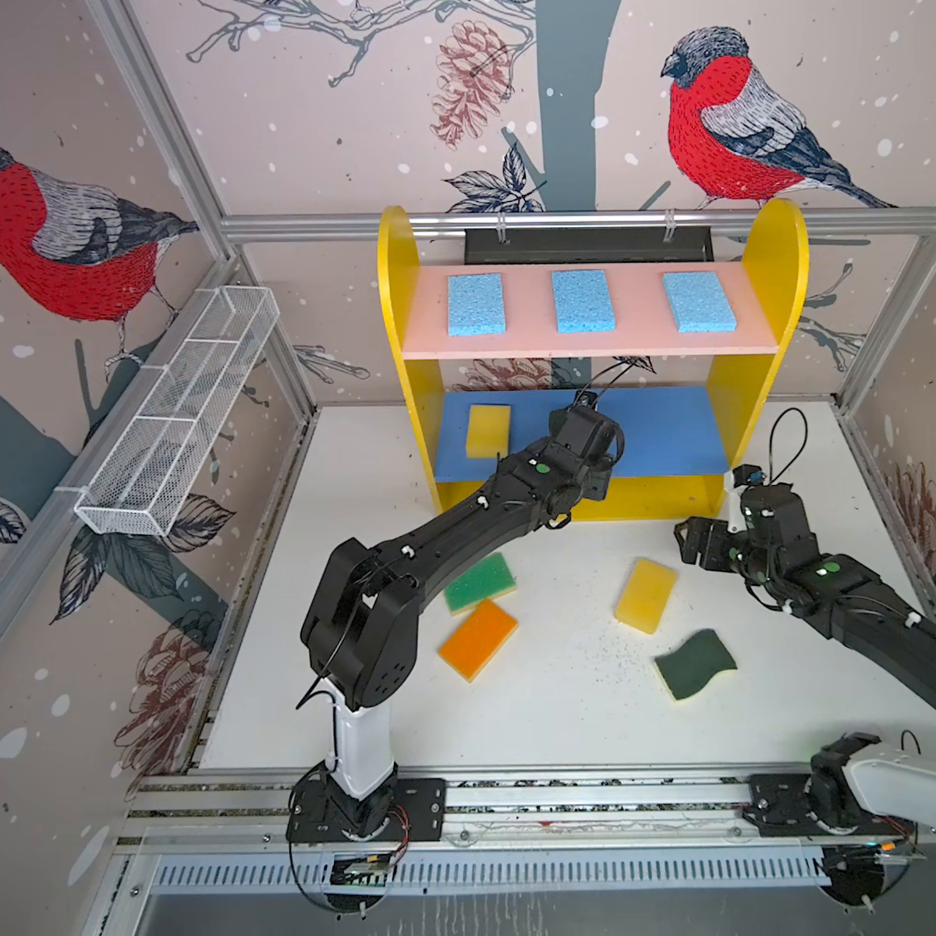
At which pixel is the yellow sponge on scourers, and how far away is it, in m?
(646, 592), 0.962 m
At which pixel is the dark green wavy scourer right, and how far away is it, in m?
(694, 660), 0.865 m
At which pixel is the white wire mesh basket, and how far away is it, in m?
(136, 488), 0.708 m
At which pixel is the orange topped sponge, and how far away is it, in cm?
(477, 641), 88.9 cm
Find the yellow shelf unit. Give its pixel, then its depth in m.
(682, 356), 1.210 m
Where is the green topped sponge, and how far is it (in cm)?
(491, 578), 95.2 cm
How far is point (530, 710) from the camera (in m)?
0.829
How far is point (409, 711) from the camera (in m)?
0.823
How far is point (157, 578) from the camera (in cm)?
81.7
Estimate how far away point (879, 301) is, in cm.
108.3
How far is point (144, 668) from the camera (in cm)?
79.1
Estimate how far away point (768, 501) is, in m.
0.644
